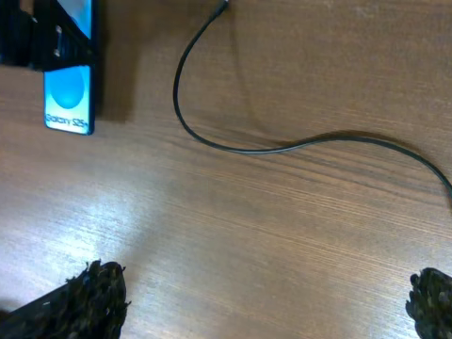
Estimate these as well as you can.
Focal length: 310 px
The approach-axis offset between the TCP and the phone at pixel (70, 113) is 27.7 centimeters.
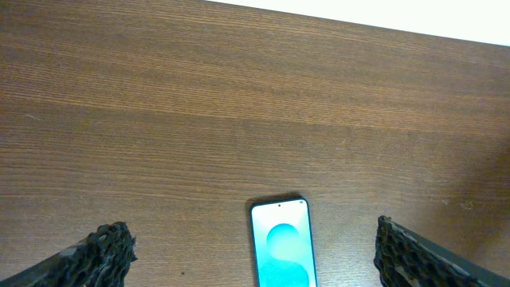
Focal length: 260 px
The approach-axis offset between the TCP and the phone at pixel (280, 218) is 18.2 centimeters.
